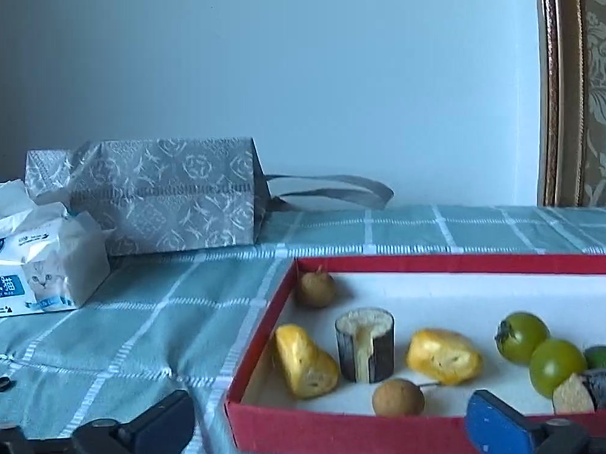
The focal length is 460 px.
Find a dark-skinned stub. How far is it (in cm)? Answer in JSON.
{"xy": [365, 344], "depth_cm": 25.6}
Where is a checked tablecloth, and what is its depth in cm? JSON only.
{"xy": [143, 332], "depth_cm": 33.7}
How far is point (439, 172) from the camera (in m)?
0.740
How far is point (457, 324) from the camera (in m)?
0.321
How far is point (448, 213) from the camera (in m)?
0.569
